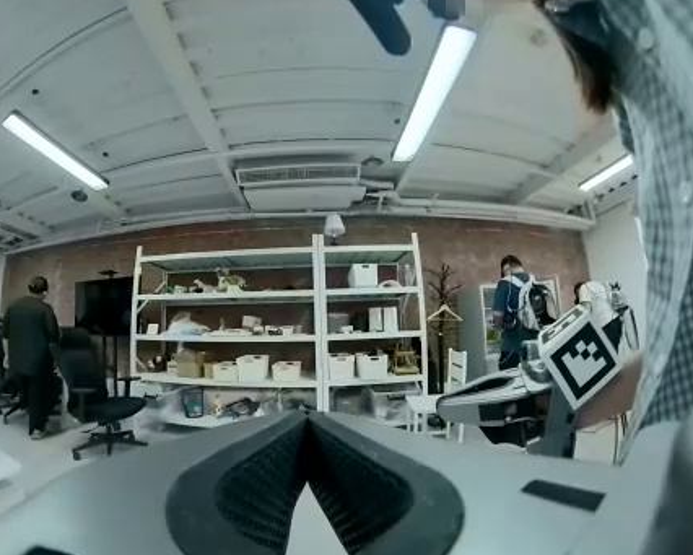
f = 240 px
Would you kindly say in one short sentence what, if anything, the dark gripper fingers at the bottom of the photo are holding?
The gripper does not appear to be holding any object.
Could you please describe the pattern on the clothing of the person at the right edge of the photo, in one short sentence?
The clothing has a checkered pattern.
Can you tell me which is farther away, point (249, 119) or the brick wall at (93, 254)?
the brick wall at (93, 254)
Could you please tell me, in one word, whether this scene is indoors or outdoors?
Indoors
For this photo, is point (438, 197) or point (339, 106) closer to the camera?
point (339, 106)
